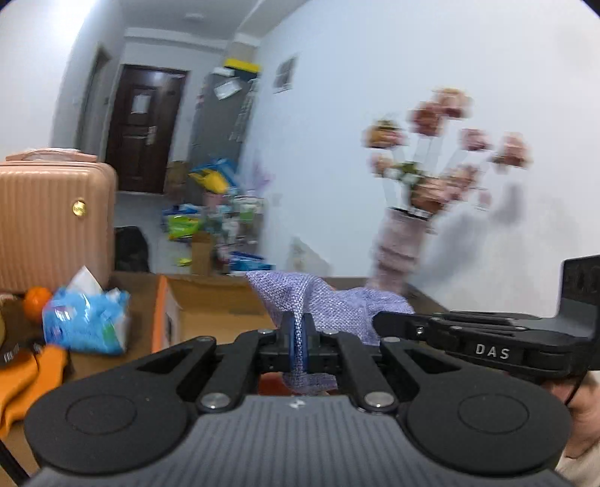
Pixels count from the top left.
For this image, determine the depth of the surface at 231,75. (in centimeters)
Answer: 248.1 cm
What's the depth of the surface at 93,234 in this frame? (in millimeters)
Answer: 358 mm
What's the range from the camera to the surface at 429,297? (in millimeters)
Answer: 821 mm
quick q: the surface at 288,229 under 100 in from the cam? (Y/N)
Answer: Y
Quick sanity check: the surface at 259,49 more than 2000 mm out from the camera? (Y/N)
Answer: Y
